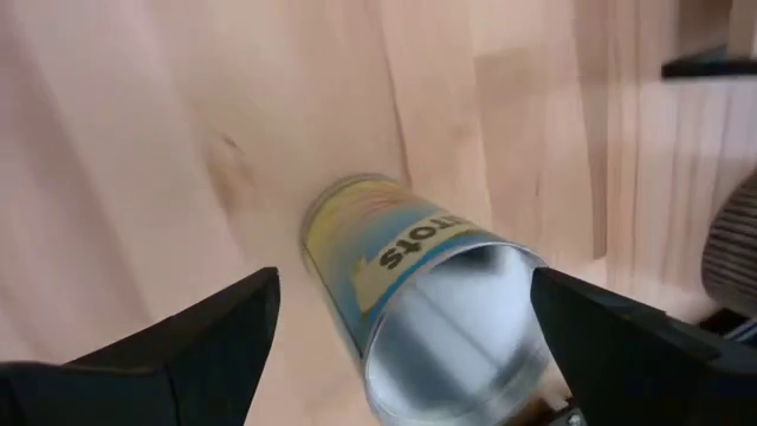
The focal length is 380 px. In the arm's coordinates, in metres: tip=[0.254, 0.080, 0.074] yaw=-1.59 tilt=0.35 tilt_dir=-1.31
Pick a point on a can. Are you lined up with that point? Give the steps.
Can: at (398, 297)
Where the gripper would land: (412, 280)
Gap right in the picture ≈ -0.006 m
Gap up in the picture ≈ -0.003 m
Picture right, in the arm's axes = (cos(yaw), sin(yaw)) = (cos(-1.59), sin(-1.59)) = (-0.019, -1.000)
Picture up, in the arm's axes = (-sin(yaw), cos(yaw)) = (1.000, -0.019)
Move = gap right * picture right + gap up * picture up = -0.006 * (-0.019, -1.000) + (-0.003) * (1.000, -0.019) = (-0.003, 0.006) m
Goal = tip + move = (0.254, 0.080) + (-0.003, 0.006) = (0.251, 0.086) m
Distance to move = sqrt((-0.003)^2 + 0.006^2) = 0.007 m
Lined up (within 0.02 m)? 0.007 < 0.02, so yes
